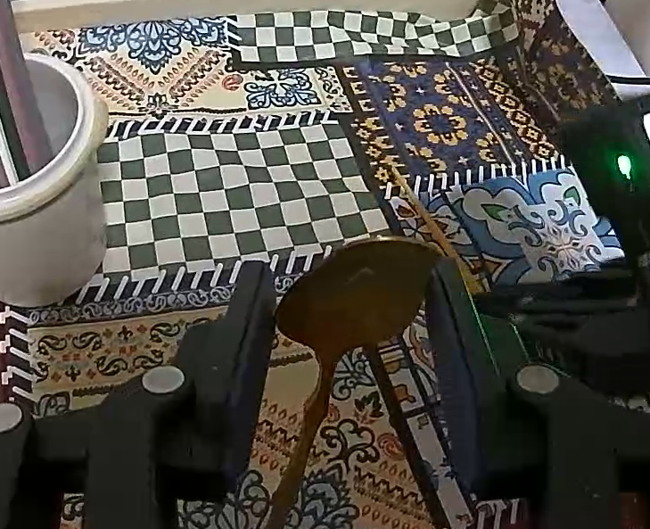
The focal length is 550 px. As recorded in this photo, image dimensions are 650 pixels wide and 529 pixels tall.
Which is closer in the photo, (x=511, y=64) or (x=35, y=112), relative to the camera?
(x=35, y=112)

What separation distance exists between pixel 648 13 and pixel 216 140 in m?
0.38

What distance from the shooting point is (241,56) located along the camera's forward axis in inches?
14.69

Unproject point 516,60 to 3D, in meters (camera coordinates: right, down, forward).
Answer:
(0.167, -0.172, 0.430)

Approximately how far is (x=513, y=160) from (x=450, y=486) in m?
0.24

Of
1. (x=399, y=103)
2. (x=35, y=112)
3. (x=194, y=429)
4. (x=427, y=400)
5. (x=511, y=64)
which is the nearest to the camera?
(x=194, y=429)

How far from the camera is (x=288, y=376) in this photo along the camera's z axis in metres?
0.27

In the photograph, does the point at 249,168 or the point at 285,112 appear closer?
the point at 249,168

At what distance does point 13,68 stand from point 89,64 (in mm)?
135

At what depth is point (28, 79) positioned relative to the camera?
217mm

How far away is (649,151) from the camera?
0.500 ft

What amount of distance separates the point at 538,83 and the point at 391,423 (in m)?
0.31

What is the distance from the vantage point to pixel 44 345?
246 millimetres

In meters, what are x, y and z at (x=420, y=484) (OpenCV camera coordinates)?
(0.044, 0.109, 0.250)

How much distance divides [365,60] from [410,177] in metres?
0.12

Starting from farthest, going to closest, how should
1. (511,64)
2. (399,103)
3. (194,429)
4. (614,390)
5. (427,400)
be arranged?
(511,64)
(399,103)
(427,400)
(614,390)
(194,429)

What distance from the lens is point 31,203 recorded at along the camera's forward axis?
186 mm

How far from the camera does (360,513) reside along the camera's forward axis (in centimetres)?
23.8

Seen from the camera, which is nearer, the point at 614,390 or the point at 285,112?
the point at 614,390

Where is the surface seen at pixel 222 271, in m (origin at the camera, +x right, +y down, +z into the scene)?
(-0.054, 0.005, 0.291)

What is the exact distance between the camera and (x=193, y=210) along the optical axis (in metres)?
0.30

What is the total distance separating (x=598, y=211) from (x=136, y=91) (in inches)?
11.66

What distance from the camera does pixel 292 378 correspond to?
26.7cm
